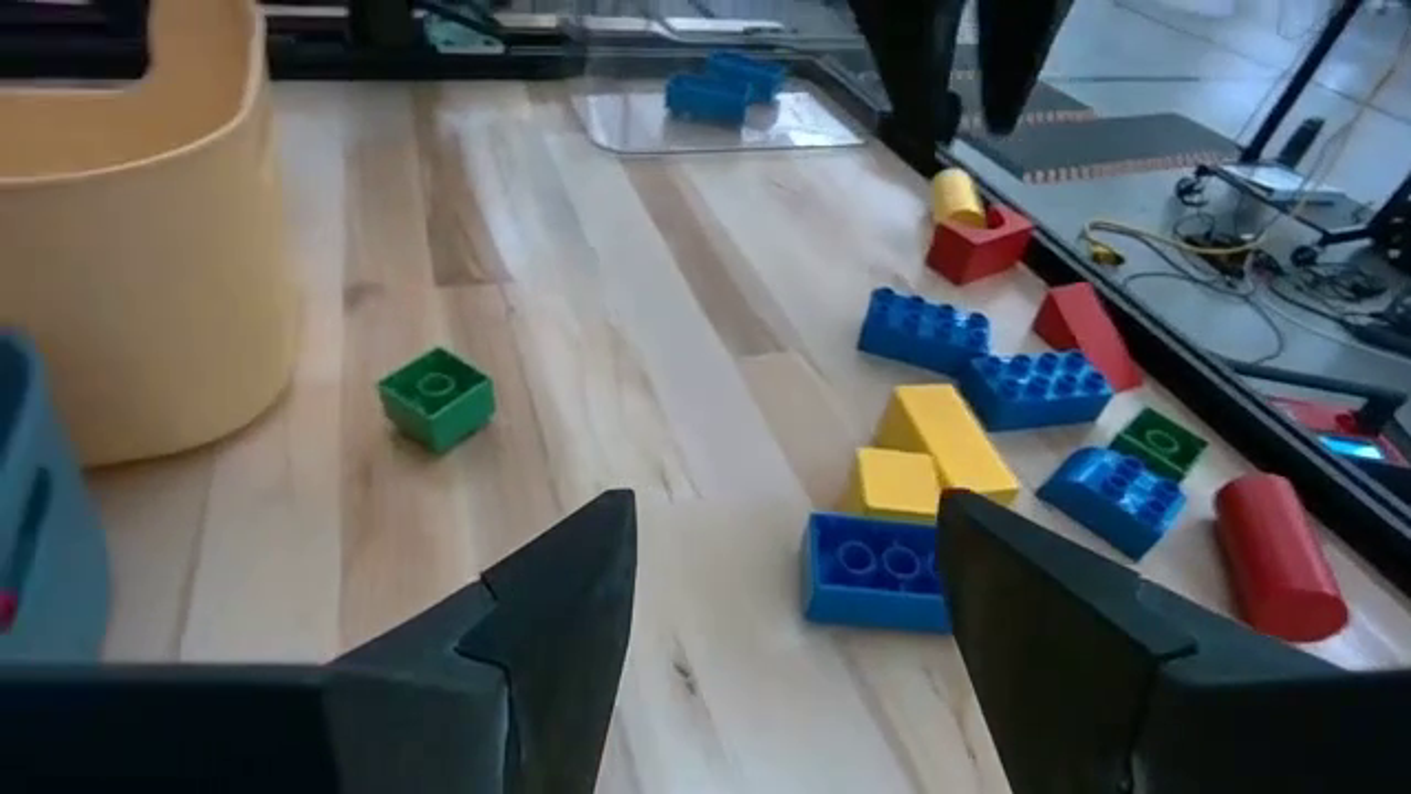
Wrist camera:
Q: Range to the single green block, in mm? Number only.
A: 279
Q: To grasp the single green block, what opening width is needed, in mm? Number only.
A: 39
